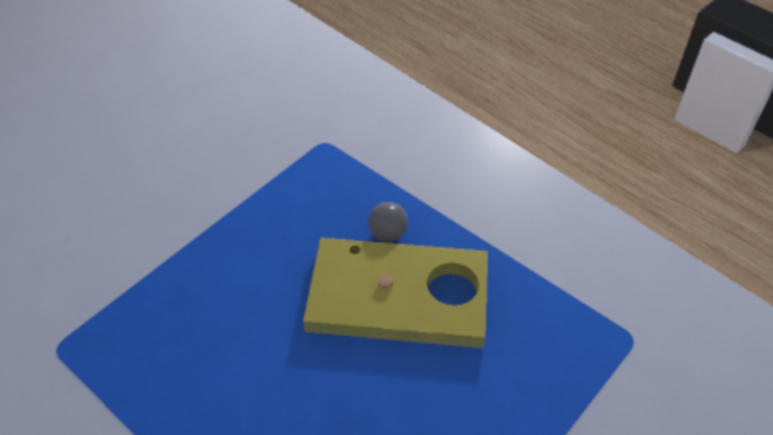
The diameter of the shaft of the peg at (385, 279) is 0.5 in.
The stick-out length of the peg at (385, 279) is 0.3 in.
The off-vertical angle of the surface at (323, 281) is 90°.
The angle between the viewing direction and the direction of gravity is 40°.
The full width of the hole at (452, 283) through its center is 1.9 in.
